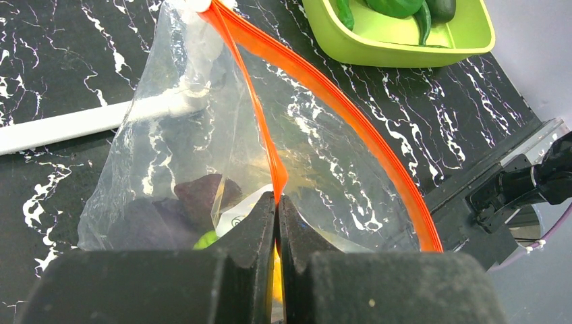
Query: What depth does the camera see the surface at (57, 234) at in inches?
Result: 11.3
Query: Say which is more distant from the camera: the surface at (534, 187) or the surface at (64, 88).
Result: surface at (534, 187)
Query: I'd like the distance from the camera to the surface at (526, 136). (Unit: inches)
Result: 23.5
Query: Is the surface at (337, 49) nearer to the point the photo was taken from than the surface at (420, 91)? Answer yes or no.
Result: Yes
Query: is the surface at (358, 98) further away than 28 inches from cam
Answer yes or no.
Result: No
Query: So how far is the surface at (526, 136) from the surface at (64, 88) in inches?
Result: 31.6
Query: what is distance between the surface at (534, 187) and the surface at (337, 49)
(Unit: inches)
Result: 14.8
